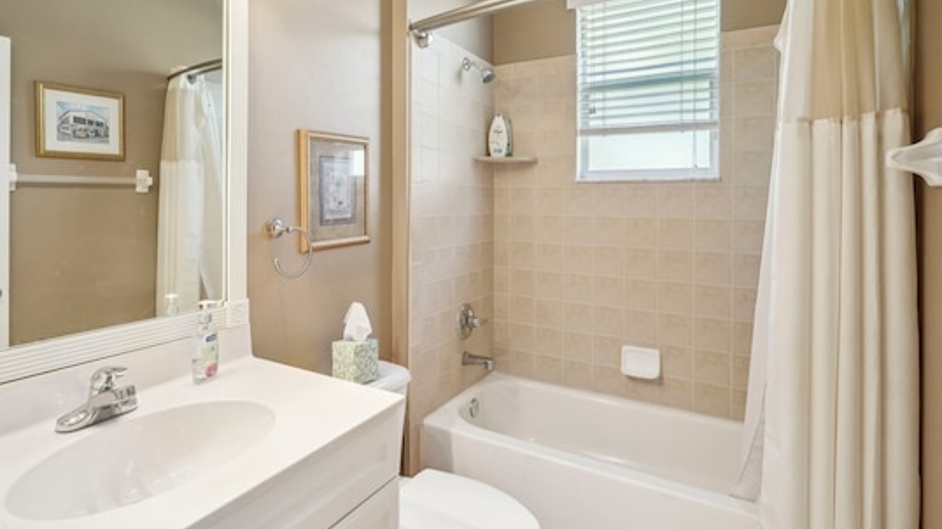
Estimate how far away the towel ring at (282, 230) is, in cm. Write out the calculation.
Edges: (279, 217), (292, 279)
True size ≈ 19.7 cm
Apparent size = √((292 - 279)² + (279 - 217)²) = 63 px
Focal length ≈ 470 px
Depth = focal length × true size / apparent size = 470 × 19.7 / 63 = 147.0 cm
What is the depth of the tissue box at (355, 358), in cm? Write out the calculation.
Edges: (331, 360), (379, 360)
True size ≈ 15.3 cm
Apparent size = 379 - 331 = 48 px
Depth = focal length × true size / apparent size = 470 × 15.3 / 48 = 149.8 cm
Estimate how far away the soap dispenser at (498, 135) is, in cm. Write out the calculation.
Edges: (499, 113), (499, 157)
True size ≈ 23.2 cm
Apparent size = 157 - 113 = 44 px
Depth = focal length × true size / apparent size = 470 × 23.2 / 44 = 247.8 cm
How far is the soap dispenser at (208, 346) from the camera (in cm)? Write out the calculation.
Edges: (206, 299), (206, 380)
True size ≈ 20.0 cm
Apparent size = 380 - 299 = 81 px
Depth = focal length × true size / apparent size = 470 × 20.0 / 81 = 116.0 cm
